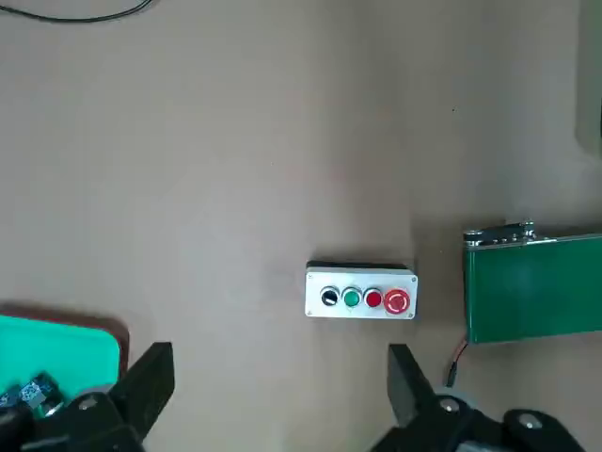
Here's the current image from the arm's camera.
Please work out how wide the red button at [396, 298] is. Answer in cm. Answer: Close to 3.6 centimeters.
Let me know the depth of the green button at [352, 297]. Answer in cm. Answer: 54.8 centimeters or so.
